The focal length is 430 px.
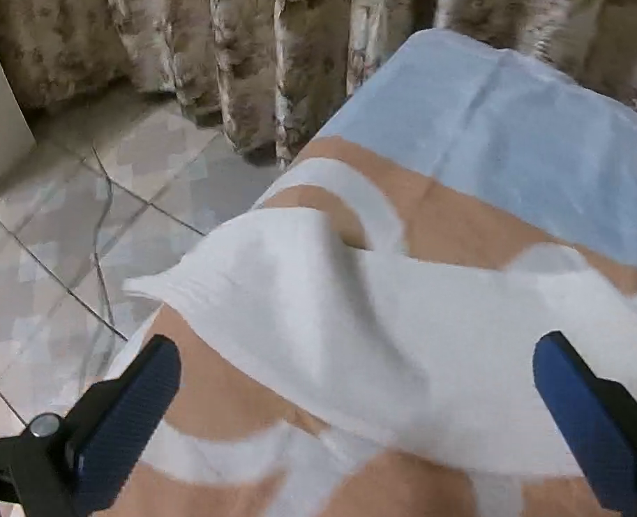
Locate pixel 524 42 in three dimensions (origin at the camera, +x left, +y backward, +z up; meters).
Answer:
(-0.291, -0.503, 0.302)

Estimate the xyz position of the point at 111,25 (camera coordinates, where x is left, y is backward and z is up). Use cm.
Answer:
(64.9, -105.1, 67.9)

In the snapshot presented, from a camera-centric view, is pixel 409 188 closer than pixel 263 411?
No

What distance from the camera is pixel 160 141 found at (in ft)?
3.804

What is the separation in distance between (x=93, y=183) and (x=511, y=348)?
1.162 m

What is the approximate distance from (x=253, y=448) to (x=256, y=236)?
0.115 meters

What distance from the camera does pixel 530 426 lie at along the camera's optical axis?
0.192m

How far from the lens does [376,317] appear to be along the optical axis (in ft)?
0.745

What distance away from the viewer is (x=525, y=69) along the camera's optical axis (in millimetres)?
360

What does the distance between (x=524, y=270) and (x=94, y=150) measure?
1.248m

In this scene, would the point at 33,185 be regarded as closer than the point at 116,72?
Yes

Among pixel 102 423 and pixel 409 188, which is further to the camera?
pixel 409 188

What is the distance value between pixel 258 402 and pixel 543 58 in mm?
563

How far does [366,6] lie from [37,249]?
973 mm

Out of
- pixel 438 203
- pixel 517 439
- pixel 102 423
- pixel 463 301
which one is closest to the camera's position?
pixel 102 423

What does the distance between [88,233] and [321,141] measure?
911mm

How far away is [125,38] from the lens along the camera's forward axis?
1.014 metres

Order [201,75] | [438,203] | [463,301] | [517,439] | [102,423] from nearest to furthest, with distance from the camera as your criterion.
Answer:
[102,423], [517,439], [463,301], [438,203], [201,75]

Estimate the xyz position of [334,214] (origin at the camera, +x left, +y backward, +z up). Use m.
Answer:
(-0.010, -0.263, 0.027)

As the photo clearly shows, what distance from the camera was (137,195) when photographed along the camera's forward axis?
3.476ft

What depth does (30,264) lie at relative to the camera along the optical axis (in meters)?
0.933

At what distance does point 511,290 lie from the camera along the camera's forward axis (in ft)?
0.777

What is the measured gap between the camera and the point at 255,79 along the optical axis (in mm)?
892
